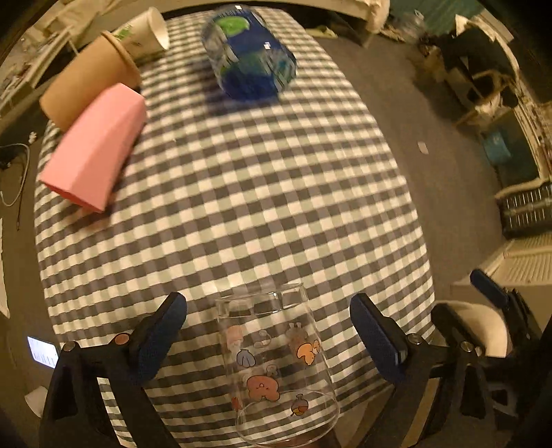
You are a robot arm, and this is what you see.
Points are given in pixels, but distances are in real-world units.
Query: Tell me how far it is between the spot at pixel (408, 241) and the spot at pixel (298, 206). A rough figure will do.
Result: 0.12 m.
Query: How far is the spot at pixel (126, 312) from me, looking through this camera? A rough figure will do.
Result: 0.13 m.
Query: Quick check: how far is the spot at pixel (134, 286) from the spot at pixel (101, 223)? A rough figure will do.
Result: 0.06 m.
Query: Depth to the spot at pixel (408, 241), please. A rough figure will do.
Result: 0.17 m.
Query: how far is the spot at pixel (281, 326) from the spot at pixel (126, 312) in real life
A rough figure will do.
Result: 0.12 m.
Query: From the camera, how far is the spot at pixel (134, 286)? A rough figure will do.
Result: 0.14 m.
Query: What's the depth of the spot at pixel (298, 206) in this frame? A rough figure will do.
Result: 0.16 m.
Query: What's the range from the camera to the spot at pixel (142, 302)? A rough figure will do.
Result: 0.14 m.
